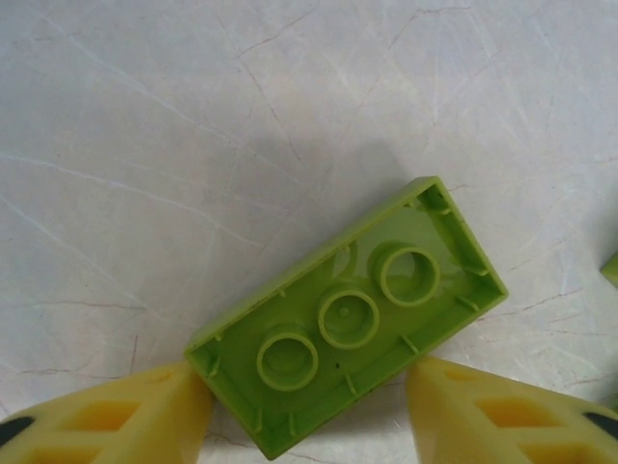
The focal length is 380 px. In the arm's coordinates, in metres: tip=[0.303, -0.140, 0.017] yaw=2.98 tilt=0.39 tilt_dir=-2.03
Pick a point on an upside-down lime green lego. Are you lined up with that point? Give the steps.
Upside-down lime green lego: pixel (352, 314)
Where the gripper would land: (306, 376)
Gap right in the picture: about 0.009 m
Gap up in the picture: about 0.018 m
Picture right, in the arm's axes = (cos(yaw), sin(yaw)) = (cos(2.98), sin(2.98)) = (-0.987, 0.161)
Picture up, in the arm's axes = (-sin(yaw), cos(yaw)) = (-0.161, -0.987)
Move = gap right * picture right + gap up * picture up = 0.009 * (-0.987, 0.161) + 0.018 * (-0.161, -0.987) = (-0.012, -0.016) m
Goal = tip + move = (0.303, -0.140) + (-0.012, -0.016) = (0.291, -0.156) m
Length of the move = sqrt((-0.012)^2 + (-0.016)^2) = 0.02000 m
Lined up (within 0.02 m)? 0.02000 >= 0.02, so no
